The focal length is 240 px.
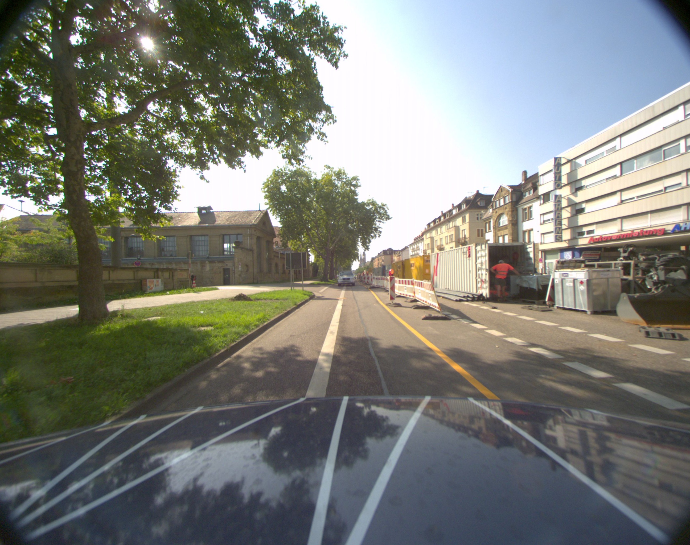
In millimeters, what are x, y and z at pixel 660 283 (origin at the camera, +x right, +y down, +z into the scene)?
(7320, 195, 5654)

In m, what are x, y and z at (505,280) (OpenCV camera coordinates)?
(6.43, 0.20, 9.81)

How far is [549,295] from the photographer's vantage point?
26.7 ft

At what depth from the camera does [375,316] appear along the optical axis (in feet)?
29.6

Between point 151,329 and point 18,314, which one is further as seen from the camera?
point 18,314

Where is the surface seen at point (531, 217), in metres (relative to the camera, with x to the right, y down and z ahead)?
(28.11, -8.76, 36.75)

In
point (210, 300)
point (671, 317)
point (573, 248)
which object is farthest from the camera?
point (573, 248)

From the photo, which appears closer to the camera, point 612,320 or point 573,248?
point 612,320

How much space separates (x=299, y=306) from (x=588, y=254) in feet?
118

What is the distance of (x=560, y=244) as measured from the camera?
103 feet

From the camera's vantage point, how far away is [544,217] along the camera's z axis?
34.3 m

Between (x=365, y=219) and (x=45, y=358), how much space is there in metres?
41.7

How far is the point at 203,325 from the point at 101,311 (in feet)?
9.52

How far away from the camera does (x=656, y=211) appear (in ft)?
71.6

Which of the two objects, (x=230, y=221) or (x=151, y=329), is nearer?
(x=151, y=329)

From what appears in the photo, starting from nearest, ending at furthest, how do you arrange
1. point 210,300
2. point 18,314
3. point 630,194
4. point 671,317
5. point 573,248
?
point 671,317
point 18,314
point 210,300
point 630,194
point 573,248

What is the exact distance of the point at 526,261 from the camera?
11.2 m

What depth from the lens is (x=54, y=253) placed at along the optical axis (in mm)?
15437

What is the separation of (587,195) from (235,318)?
38522mm

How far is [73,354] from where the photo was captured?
14.7 feet

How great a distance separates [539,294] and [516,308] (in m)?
0.87

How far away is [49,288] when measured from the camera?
1034 centimetres

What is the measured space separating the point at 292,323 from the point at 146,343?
391 cm
